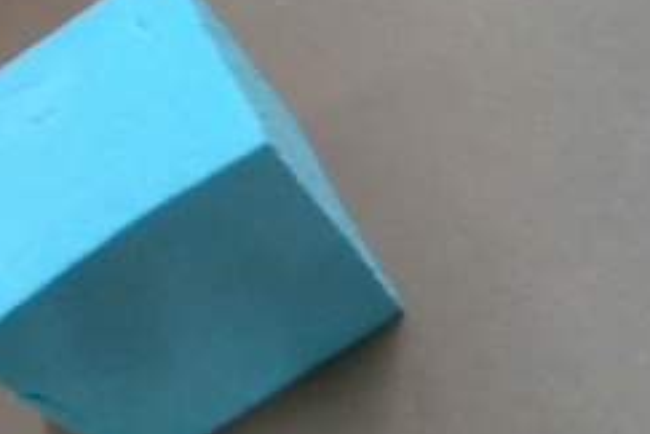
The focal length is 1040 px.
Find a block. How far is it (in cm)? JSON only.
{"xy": [153, 258], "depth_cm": 16.7}
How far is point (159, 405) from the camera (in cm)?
19.0
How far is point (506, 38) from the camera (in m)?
0.23
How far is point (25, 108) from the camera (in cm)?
19.3
